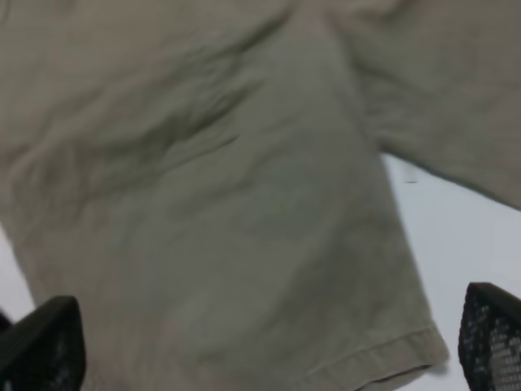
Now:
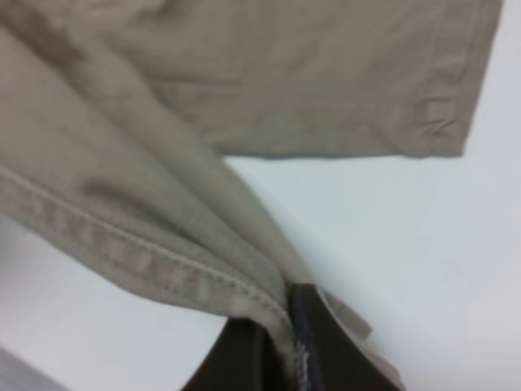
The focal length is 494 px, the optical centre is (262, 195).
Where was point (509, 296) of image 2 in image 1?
out of view
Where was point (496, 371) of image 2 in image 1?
out of view
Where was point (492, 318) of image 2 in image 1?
out of view
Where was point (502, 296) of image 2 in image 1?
out of view
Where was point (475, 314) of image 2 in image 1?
out of view
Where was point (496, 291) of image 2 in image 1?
out of view
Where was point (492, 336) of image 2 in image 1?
out of view
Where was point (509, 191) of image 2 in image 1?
out of view
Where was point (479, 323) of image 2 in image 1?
out of view
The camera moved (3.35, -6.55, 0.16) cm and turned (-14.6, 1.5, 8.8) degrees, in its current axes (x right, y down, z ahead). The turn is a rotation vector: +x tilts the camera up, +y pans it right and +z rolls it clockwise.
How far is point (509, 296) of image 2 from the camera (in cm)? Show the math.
Match in image 1: out of view, so can't triangulate
Estimated depth ≈ 35.9 cm
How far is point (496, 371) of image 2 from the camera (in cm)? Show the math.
Match in image 1: out of view, so can't triangulate
Estimated depth ≈ 36.3 cm
